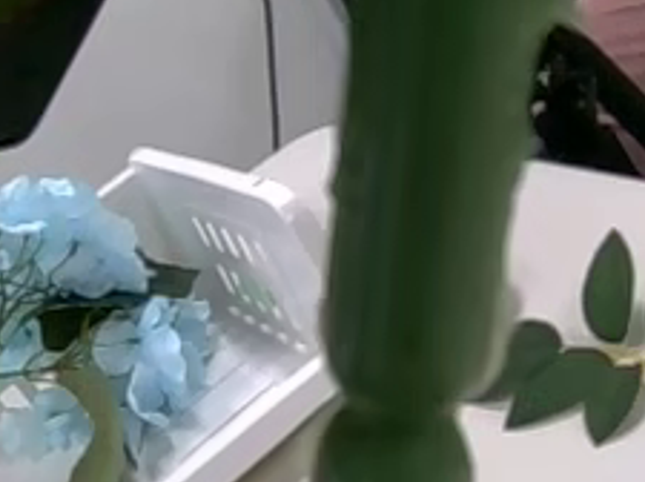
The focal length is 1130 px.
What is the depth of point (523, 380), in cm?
56.1
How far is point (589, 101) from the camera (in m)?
1.03
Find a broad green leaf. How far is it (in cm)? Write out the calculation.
Location: (606, 299)
Opposite edges: (607, 239), (607, 339)
Size in the image = 339 - 239 = 100 px
Actual size ≈ 5.2 cm
Depth = focal length × actual size / size in the image = 1130 × 5.2 / 100 = 58.8 cm
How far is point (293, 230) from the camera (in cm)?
61.4
